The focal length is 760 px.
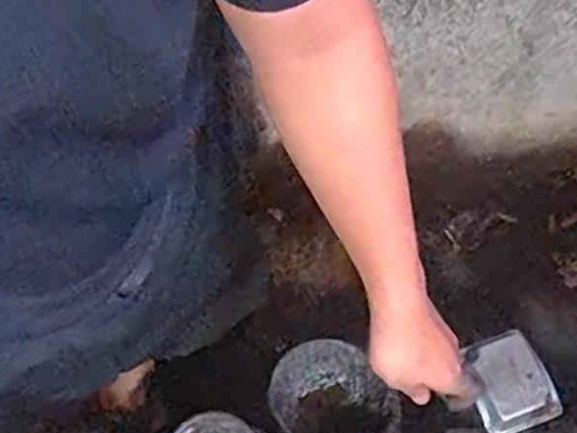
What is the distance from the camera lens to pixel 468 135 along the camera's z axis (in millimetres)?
1433

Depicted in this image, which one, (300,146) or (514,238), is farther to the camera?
(514,238)

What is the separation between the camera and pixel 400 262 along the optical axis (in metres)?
0.521

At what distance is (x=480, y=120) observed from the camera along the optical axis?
139.4 centimetres

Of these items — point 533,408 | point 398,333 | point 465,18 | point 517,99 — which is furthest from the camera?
point 517,99

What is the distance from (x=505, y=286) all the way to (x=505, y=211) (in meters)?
0.154

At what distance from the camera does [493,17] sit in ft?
3.622

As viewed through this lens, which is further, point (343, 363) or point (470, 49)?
point (470, 49)

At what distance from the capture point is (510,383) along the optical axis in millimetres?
696

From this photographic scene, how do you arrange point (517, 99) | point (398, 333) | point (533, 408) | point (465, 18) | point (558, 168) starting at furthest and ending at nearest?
point (558, 168) → point (517, 99) → point (465, 18) → point (533, 408) → point (398, 333)

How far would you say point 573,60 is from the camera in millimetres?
1234

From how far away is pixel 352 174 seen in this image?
48.3cm

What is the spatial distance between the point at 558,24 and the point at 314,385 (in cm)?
70.3

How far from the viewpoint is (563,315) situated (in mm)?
1533

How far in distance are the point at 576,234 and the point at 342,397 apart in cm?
98.0

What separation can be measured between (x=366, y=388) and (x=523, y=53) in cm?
69.8

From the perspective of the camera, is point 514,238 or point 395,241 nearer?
point 395,241

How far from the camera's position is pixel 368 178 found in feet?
1.591

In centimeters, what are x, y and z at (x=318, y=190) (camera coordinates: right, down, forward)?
(2.0, -1.7, 50.9)

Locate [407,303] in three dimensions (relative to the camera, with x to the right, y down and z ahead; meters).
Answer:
(0.083, 0.061, 0.536)

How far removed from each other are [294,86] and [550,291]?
124.2 cm

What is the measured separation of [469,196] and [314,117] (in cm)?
117.2

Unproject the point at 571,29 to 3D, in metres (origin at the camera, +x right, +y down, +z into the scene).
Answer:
(0.424, -0.279, 1.158)
